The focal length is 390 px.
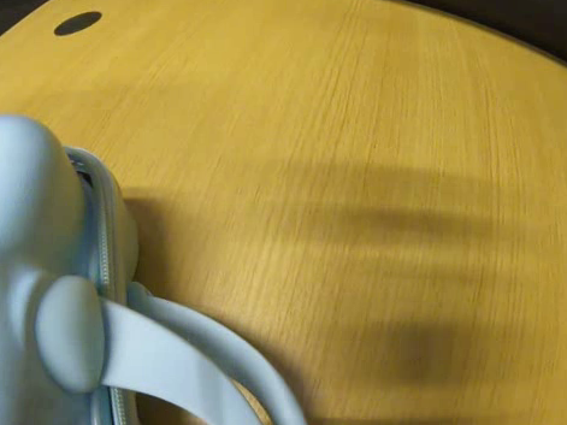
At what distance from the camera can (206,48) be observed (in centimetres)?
28.5

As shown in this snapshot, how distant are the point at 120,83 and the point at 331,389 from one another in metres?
0.277

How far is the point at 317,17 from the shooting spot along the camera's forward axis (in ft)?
1.028

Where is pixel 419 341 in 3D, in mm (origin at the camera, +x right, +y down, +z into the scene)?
(70, 71, 176)

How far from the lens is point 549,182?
23.6 centimetres

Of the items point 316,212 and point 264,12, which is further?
point 264,12

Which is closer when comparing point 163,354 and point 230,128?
point 163,354

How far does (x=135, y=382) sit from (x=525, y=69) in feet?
1.365

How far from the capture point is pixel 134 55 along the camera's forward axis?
285 mm

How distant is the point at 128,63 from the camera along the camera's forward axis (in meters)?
0.279

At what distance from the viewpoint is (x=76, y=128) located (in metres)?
0.242

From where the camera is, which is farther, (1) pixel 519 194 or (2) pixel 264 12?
(2) pixel 264 12

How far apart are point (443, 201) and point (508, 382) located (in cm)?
12.4

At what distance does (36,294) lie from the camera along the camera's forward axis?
83 millimetres

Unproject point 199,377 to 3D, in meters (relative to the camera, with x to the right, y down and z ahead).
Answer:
(-0.024, 0.053, 0.098)

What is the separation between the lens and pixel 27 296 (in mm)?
80

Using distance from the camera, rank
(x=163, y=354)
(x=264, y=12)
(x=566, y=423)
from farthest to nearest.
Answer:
(x=264, y=12) > (x=566, y=423) > (x=163, y=354)

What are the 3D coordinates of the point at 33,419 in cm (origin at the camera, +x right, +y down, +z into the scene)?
(-6.5, 5.6, 6.9)

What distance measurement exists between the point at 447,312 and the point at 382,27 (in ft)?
0.934

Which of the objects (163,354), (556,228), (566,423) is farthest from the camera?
(556,228)

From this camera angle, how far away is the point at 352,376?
0.544 feet

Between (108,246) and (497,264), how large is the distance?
20.2 centimetres

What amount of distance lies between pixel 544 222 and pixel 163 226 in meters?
0.241
